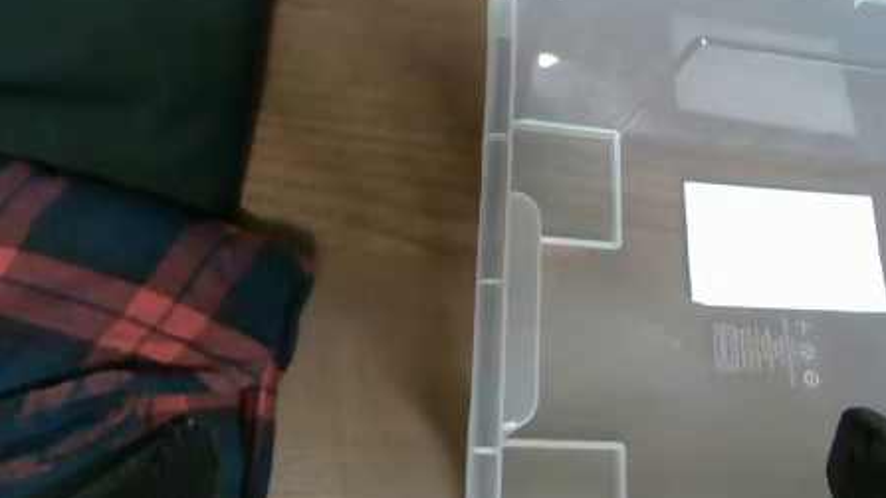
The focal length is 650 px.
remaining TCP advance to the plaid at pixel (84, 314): 140 millimeters
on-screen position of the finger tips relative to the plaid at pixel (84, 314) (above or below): below
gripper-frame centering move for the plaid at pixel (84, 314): left: 169 millimeters and down: 75 millimeters
